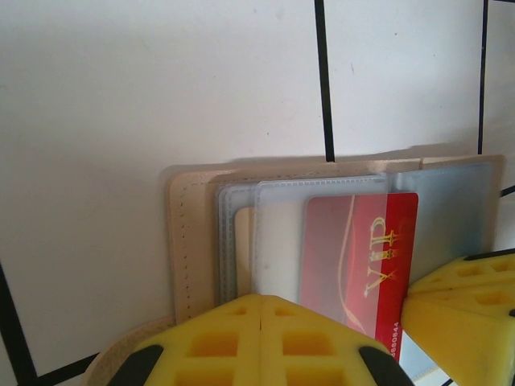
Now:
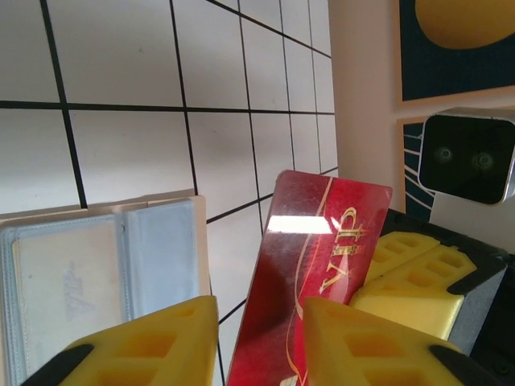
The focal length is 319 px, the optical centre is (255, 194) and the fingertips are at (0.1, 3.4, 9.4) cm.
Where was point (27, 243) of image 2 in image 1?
[270, 207]
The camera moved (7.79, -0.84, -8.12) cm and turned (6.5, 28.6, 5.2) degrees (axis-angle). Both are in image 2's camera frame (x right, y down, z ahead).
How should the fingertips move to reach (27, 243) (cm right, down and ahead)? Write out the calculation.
Match in image 1: (270, 207)
Lens distortion: small
With the camera's turn undone = (270, 207) rotated by (-6.5, -28.6, -5.2) degrees = (102, 254)
Parallax in x = 102 - 27 = 75 px
Pixels from centre = 102 - 255 = -153 px
Depth = (focal length × move right - pixels from centre × move ahead) / parallax = (319 × 7.79 - (-153) × (-8.12)) / 75 = (2485.01 - 1242.36) / 75 = 1242.65 / 75 = 16.6 cm
Right of the camera ≈ -12.0 cm
Down from the camera ≈ 2.6 cm
Offset = (right, down, depth) - fingertips = (-12.0, 2.6, 16.6) - (0.1, 3.4, 9.4) = (-12.1, -0.8, 7.2) cm
Between the fingers? no
